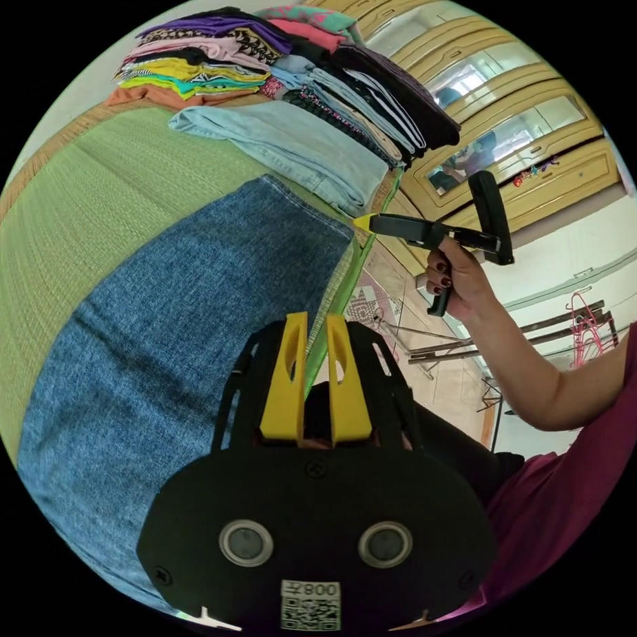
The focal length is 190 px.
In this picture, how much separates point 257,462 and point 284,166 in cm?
67.6

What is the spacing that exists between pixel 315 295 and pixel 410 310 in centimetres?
249.6

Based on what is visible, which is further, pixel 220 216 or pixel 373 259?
pixel 373 259

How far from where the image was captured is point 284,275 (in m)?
0.403

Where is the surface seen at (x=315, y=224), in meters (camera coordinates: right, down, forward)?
(-0.009, -0.245, 0.476)

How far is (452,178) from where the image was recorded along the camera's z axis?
134.7 centimetres

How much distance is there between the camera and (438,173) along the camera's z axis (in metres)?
1.406

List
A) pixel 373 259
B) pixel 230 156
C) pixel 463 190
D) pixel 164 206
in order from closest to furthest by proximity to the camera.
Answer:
pixel 164 206
pixel 230 156
pixel 463 190
pixel 373 259

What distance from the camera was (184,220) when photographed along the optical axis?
13.24 inches

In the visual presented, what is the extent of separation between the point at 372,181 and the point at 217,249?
665mm

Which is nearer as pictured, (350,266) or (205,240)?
(205,240)

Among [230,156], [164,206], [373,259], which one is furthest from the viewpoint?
[373,259]

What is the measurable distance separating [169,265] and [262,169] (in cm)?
42.6

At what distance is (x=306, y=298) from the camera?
0.412 m

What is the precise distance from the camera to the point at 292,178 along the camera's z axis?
51.7cm

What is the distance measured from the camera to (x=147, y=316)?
0.270 m

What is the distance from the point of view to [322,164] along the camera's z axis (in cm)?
48.4

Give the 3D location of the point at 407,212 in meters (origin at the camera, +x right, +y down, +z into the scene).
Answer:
(0.967, -1.157, 1.817)

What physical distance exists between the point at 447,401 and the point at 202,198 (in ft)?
12.076

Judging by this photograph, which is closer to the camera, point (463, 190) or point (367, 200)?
point (367, 200)

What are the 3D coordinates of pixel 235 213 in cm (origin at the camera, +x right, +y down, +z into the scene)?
(-19.2, -24.5, 39.0)

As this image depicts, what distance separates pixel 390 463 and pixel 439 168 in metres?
2.337

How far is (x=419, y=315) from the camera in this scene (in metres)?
2.653
